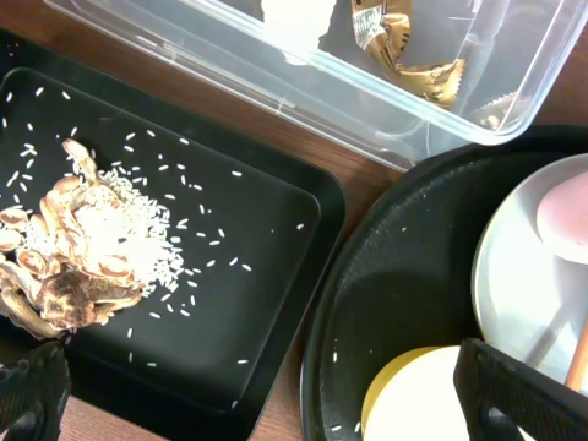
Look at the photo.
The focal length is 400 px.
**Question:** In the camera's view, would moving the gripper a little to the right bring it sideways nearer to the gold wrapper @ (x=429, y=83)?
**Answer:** yes

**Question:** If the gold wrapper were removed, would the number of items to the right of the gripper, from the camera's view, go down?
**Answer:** yes

